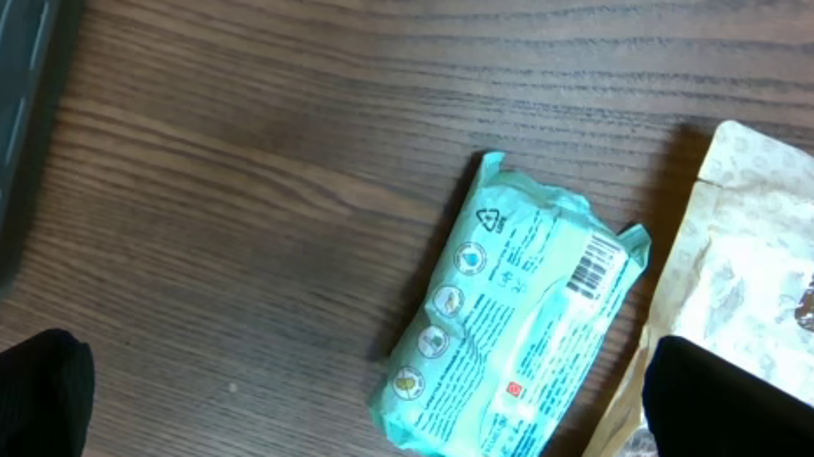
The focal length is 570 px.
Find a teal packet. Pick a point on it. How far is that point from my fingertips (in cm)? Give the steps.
Where the fingertips would meet: at (355, 364), depth ≈ 9.5 cm
Teal packet: at (492, 356), depth ≈ 22.8 cm
Ahead = object depth - fingertip depth = 22.8 - 9.5 = 13.3 cm
Right of the fingertips ≈ 5.4 cm
Down from the fingertips ≈ 4.4 cm
Distance = sqrt(ahead^2 + right^2 + down^2) = sqrt(13.3^2 + 5.4^2 + 4.4^2) = 15.0 cm
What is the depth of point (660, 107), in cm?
24.0
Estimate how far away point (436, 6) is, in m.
0.243
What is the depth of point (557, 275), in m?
0.226
